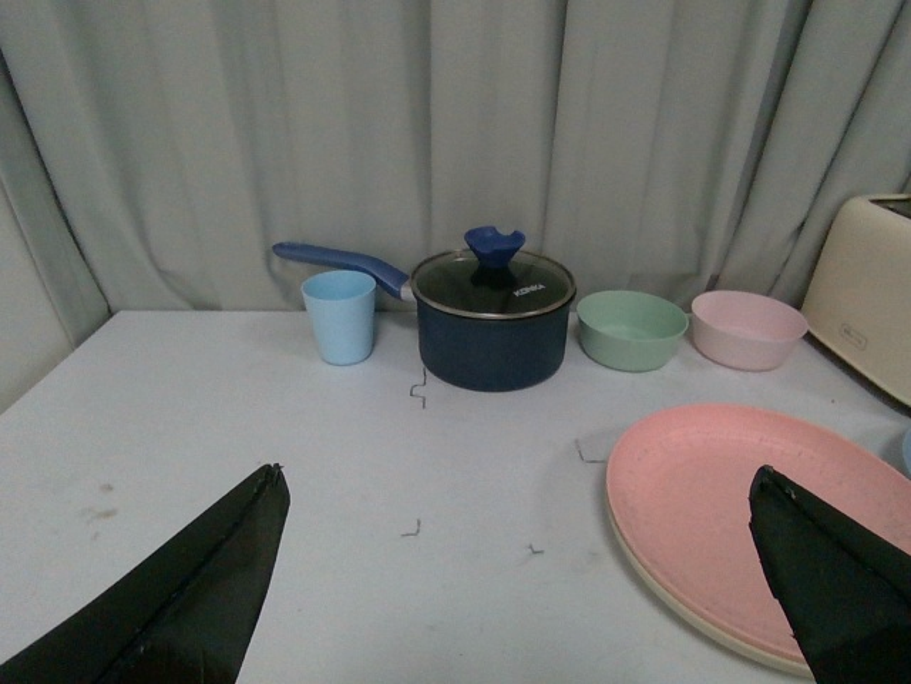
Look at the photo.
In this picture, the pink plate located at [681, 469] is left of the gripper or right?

right

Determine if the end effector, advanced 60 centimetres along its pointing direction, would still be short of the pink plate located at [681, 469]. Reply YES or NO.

NO

